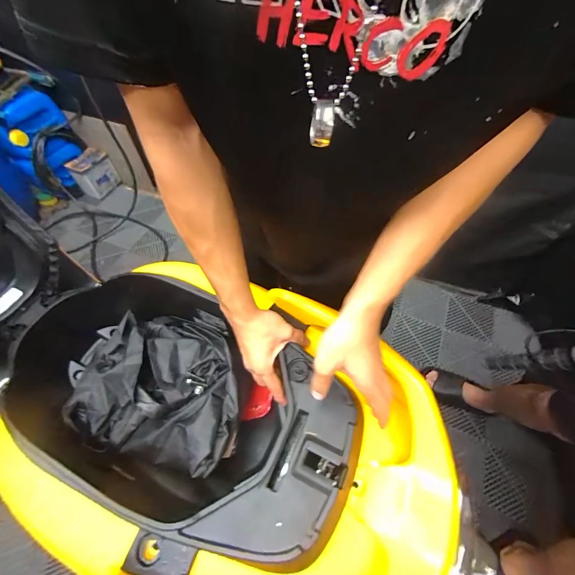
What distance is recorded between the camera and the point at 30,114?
146.8 centimetres

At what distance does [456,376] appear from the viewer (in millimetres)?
1164

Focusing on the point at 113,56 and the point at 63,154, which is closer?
the point at 113,56

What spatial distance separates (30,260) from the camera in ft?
2.178

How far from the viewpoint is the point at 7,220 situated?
2.002 ft

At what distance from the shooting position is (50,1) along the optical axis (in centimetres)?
21.2

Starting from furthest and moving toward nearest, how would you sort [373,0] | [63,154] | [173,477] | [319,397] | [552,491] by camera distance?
[63,154] → [552,491] → [173,477] → [319,397] → [373,0]

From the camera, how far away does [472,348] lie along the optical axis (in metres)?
1.254

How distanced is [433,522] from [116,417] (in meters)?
0.560

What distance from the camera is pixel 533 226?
1.039m

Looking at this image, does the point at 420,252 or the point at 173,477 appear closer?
the point at 420,252

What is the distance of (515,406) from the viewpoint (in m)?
1.057

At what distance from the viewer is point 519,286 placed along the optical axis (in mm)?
1300

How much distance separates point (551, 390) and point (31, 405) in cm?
112.4

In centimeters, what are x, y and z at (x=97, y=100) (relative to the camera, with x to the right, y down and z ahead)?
(-77.7, -76.4, 121.4)

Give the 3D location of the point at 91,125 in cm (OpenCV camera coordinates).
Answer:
(-105.3, -86.7, 159.0)

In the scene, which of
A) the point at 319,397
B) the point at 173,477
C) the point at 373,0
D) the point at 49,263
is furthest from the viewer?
the point at 49,263

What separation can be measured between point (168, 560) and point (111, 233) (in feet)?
5.384

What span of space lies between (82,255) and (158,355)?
50.99 inches

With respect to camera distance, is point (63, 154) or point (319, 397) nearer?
point (319, 397)

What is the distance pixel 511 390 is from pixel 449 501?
953 mm

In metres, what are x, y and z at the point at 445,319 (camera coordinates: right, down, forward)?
(0.714, 0.143, 1.343)

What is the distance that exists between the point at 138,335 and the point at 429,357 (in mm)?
1138
